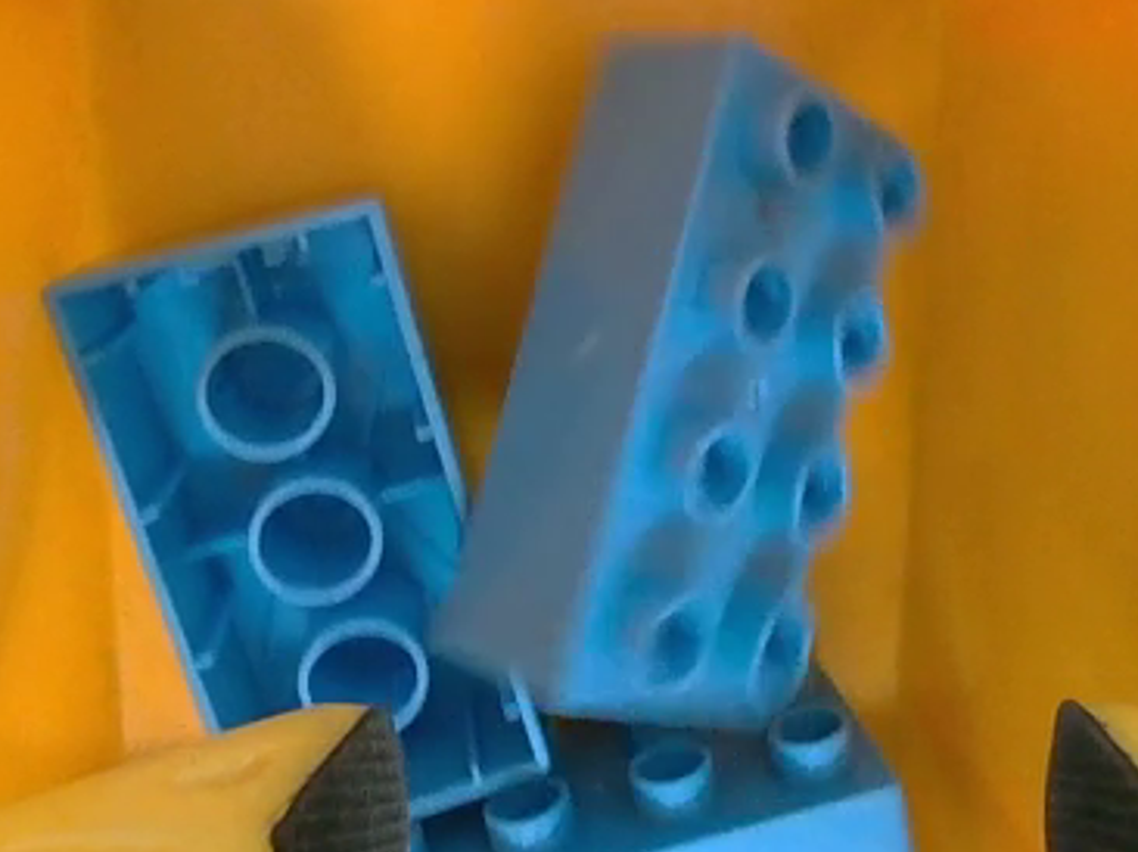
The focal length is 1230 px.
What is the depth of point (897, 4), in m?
0.147
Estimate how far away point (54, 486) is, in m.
0.122
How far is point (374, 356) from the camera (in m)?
0.120
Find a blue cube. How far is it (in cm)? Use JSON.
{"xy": [253, 368], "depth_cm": 11.8}
